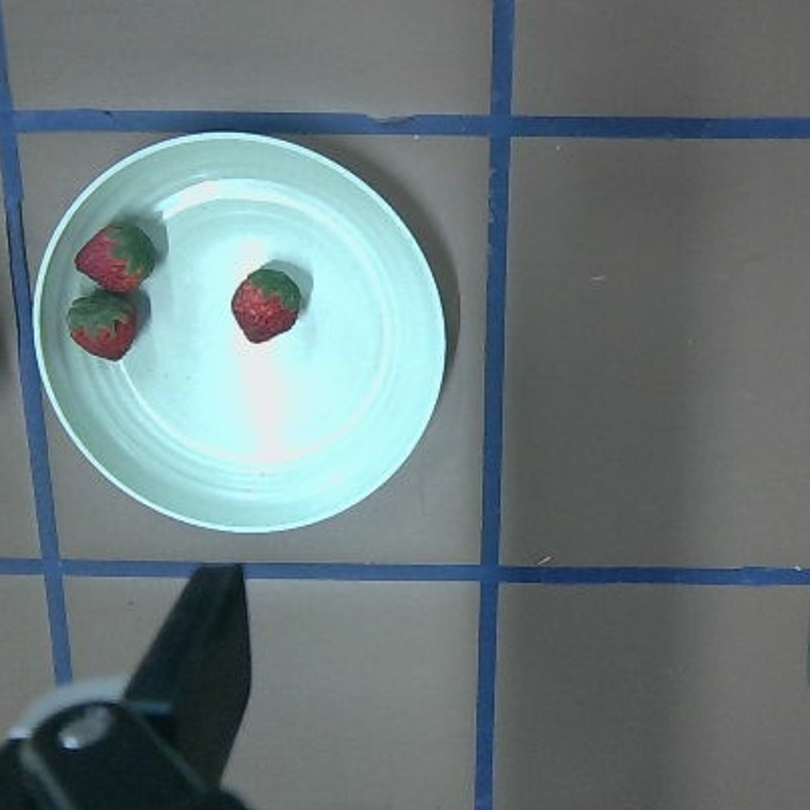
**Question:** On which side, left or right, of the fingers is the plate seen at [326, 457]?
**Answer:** left

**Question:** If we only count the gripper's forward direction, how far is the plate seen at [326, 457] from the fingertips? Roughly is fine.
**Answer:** approx. 31cm

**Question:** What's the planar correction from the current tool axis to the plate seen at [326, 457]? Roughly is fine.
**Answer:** left: 9cm, down: 8cm

